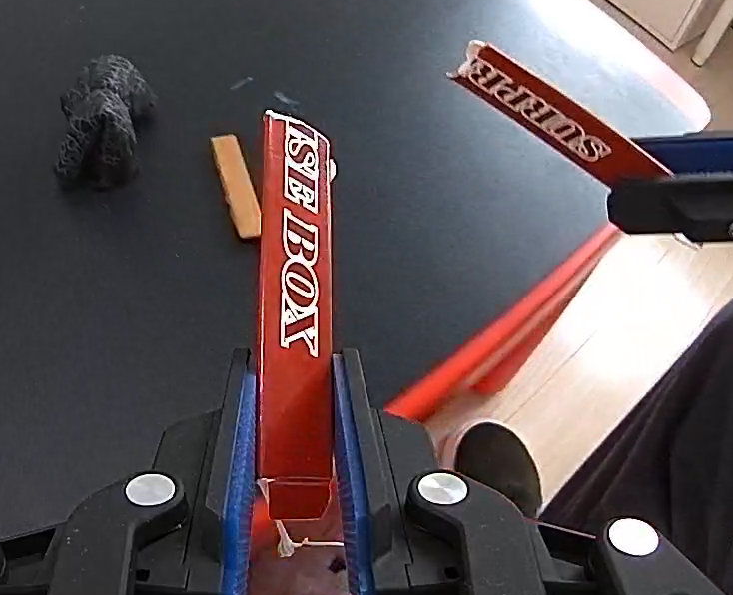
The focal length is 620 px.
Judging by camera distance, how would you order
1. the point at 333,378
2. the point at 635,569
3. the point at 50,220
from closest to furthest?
the point at 635,569 → the point at 333,378 → the point at 50,220

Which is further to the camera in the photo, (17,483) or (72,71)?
(72,71)

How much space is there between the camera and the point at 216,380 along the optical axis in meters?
0.225

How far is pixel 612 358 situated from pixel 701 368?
545mm

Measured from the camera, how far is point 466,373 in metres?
0.252

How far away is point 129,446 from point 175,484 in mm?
138

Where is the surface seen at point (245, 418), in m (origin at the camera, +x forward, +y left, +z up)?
(0.103, 0.020, -0.021)

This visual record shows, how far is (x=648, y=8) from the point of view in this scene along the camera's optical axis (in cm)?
137.9

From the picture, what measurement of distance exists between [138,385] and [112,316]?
1.24 inches

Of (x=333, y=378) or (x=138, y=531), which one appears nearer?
(x=138, y=531)

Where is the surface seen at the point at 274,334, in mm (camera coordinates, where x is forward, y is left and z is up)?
(120, 18, -8)

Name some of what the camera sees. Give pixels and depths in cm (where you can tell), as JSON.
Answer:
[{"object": "small wooden stick", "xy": [239, 186], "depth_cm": 26.9}, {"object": "black crumpled mesh wad", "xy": [104, 126]}]

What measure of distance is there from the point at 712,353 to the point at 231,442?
338 mm

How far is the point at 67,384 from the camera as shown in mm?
210

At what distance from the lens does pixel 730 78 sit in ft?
4.681

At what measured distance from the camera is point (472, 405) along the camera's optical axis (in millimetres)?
772

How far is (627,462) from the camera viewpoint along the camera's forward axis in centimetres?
38.2

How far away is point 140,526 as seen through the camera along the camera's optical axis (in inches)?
2.91
